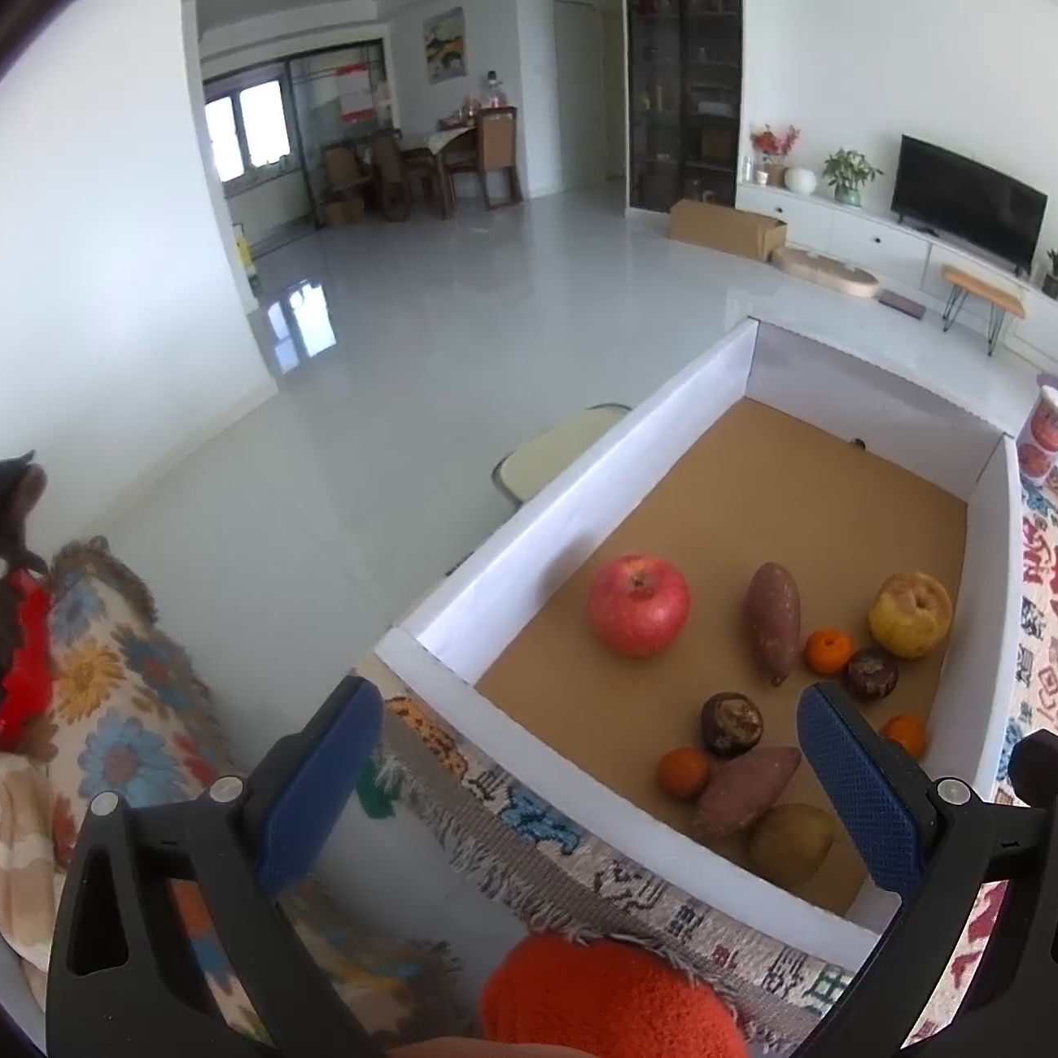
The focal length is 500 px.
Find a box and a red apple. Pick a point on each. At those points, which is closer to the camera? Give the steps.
Box: pixel (713, 225), depth ≈ 236.1 cm
Red apple: pixel (640, 601), depth ≈ 30.6 cm
Comparison: 30.6 < 236.1
Closer to the camera: red apple
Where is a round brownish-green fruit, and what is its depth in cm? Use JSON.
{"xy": [789, 842], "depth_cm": 21.7}
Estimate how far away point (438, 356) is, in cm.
171.2
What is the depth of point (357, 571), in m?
1.076
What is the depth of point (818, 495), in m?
0.436
